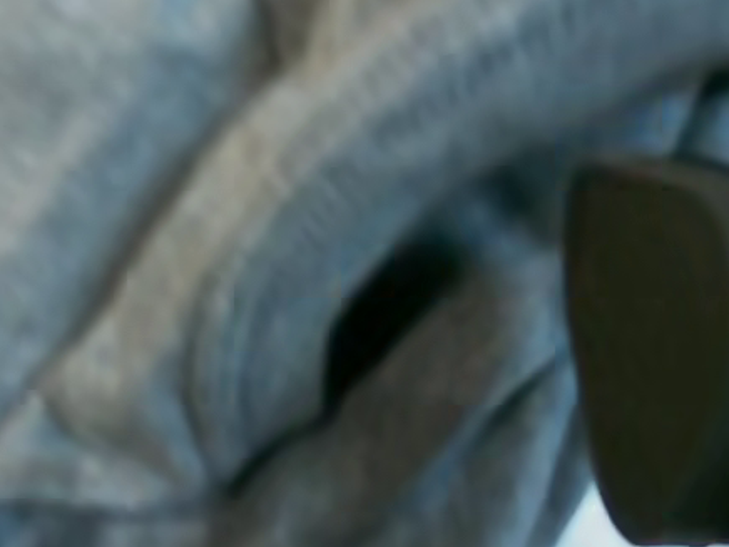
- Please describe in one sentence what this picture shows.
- The picture is a blurry close-up of crumpled greyish-blue fabric with a curved, ribbed band, and a dark gripper finger appears at the right edge.
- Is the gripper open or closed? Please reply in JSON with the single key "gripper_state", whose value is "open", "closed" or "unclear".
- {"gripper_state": "unclear"}
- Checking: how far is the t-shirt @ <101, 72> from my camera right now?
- Around 192 millimetres.
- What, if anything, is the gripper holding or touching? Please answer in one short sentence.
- The visible finger is right by the greyish fabric, but it is unclear whether it is touching or holding it.
